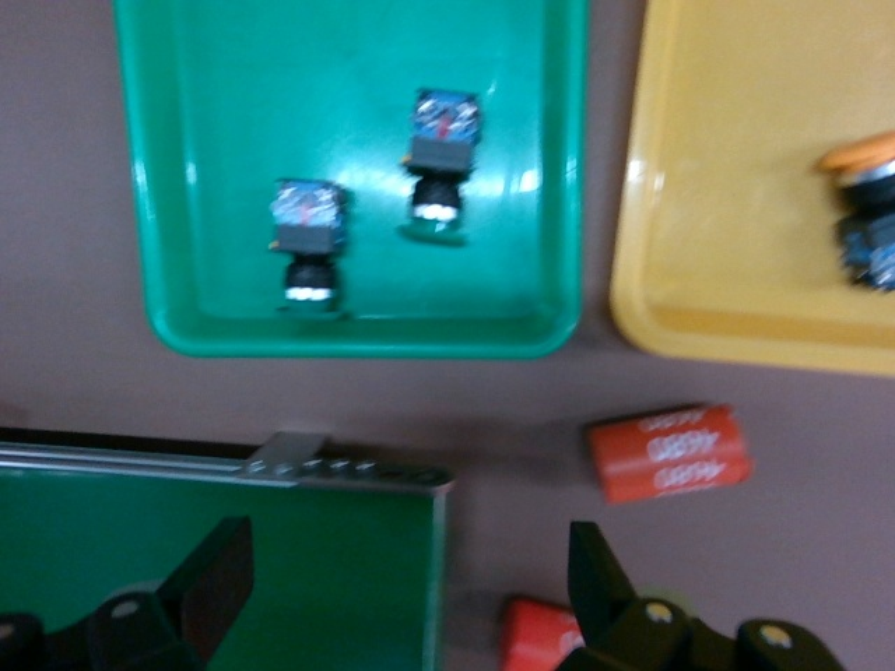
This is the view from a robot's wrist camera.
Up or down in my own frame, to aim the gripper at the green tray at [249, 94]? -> up
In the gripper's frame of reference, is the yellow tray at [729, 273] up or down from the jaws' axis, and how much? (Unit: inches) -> 3.1 in up
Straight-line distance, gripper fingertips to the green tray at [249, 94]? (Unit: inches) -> 10.8 in
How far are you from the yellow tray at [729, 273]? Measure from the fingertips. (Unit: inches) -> 9.8 in
